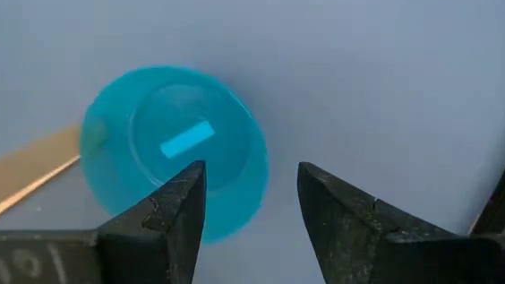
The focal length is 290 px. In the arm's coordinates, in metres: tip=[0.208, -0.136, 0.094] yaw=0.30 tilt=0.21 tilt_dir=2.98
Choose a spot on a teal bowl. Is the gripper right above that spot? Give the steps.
Teal bowl: pixel (167, 119)
Spot straight below the gripper: (268, 115)
Error right in the picture ≈ -0.073 m
Error up in the picture ≈ -0.006 m
Picture right, in the arm's axes = (cos(yaw), sin(yaw)) = (cos(0.30), sin(0.30)) = (0.955, 0.296)
Picture up, in the arm's axes = (-sin(yaw), cos(yaw)) = (-0.296, 0.955)
Move = error right * picture right + error up * picture up = -0.073 * (0.955, 0.296) + (-0.006) * (-0.296, 0.955) = (-0.068, -0.027) m
Target = tip + move = (0.208, -0.136) + (-0.068, -0.027) = (0.140, -0.163) m
Distance to move = sqrt((-0.068)^2 + (-0.027)^2) = 0.073 m
Lined up (within 0.02 m)? 0.073 >= 0.02, so no
